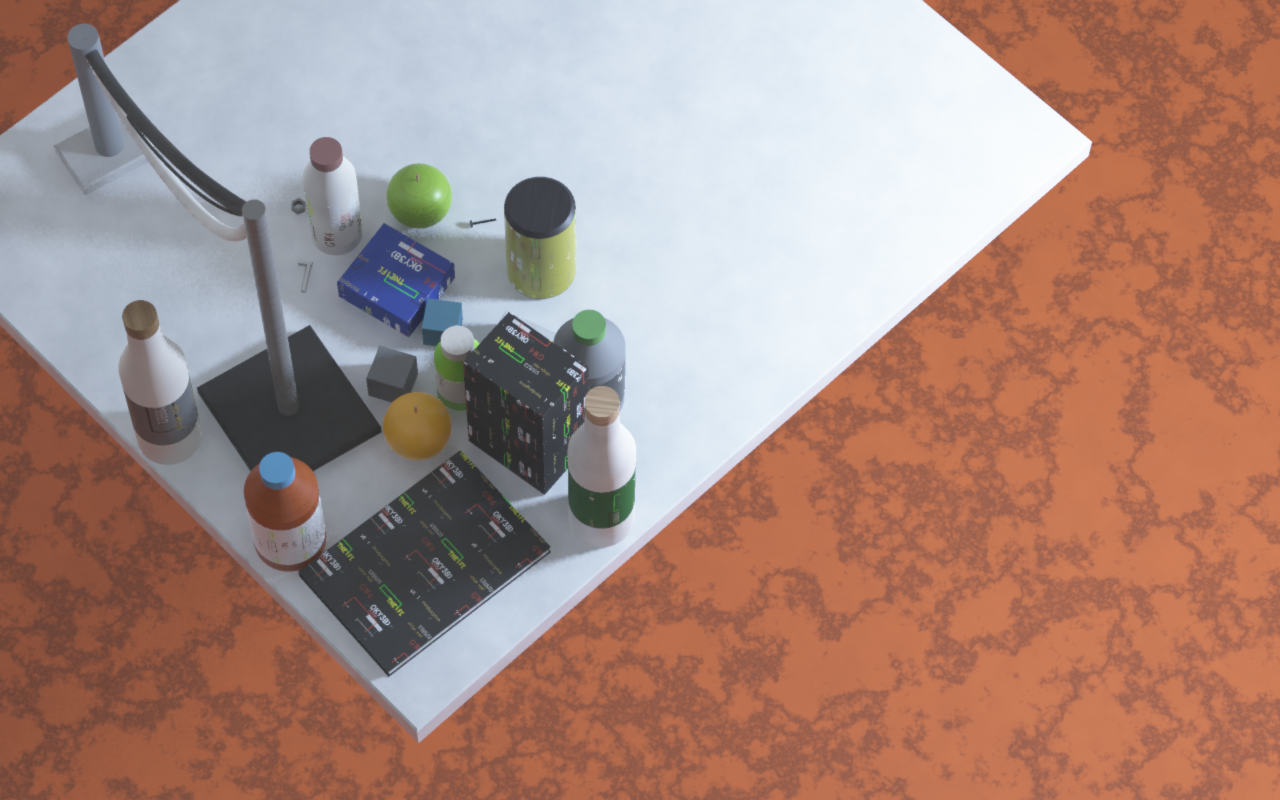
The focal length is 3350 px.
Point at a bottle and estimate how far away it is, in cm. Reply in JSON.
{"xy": [157, 389], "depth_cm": 294.5}
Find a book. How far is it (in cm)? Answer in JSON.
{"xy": [424, 562], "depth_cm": 301.8}
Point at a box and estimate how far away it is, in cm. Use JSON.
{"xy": [524, 401], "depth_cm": 293.0}
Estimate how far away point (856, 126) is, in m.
3.25
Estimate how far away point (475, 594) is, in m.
3.00
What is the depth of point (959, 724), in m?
3.74
